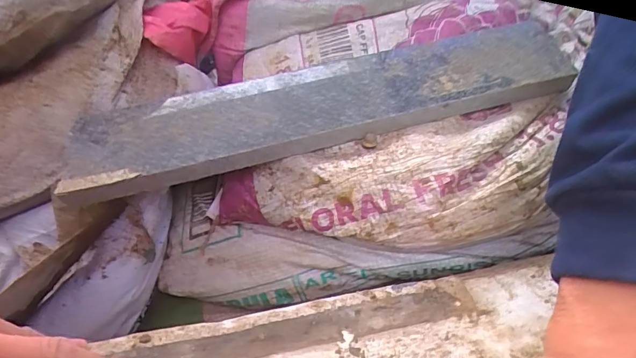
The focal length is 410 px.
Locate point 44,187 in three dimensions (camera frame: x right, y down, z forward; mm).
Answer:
(-209, 7, 315)

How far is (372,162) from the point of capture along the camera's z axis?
288mm

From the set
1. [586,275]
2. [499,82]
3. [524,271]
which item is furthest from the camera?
[499,82]

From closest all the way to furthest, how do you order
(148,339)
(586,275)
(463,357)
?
1. (586,275)
2. (463,357)
3. (148,339)

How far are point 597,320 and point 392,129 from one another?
0.577 ft

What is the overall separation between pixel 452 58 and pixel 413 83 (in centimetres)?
4.4

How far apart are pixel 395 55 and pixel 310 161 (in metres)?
0.120

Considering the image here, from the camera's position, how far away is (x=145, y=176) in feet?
0.924

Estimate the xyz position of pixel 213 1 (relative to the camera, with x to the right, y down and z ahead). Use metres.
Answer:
(-0.098, -0.166, 0.386)

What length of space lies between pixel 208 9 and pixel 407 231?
277 millimetres

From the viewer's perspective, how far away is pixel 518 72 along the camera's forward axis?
1.041 ft

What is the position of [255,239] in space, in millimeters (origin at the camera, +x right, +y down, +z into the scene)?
(-49, 47, 324)

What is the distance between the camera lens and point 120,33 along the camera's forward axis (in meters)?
0.356

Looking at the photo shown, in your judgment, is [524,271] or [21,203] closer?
[524,271]

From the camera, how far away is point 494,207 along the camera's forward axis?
27.5cm

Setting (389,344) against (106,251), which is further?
(106,251)

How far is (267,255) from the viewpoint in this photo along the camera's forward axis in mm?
315

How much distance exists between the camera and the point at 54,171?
0.318m

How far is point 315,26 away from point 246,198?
17.6 centimetres

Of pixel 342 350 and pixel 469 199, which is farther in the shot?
pixel 469 199

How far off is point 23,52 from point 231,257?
0.252m

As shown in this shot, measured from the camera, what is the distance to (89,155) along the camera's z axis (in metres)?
0.291

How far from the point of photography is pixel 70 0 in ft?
1.112
